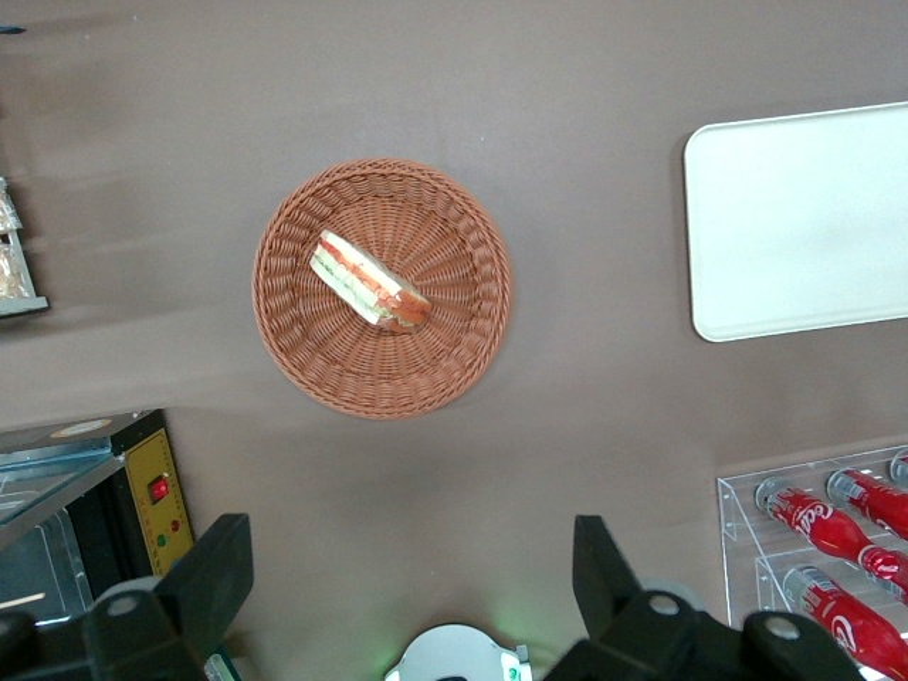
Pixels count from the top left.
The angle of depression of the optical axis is 81°.
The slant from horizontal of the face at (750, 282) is 0°.
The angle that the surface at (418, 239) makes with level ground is 0°.
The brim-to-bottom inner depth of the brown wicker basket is 4cm.
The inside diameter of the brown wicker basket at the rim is 28cm.
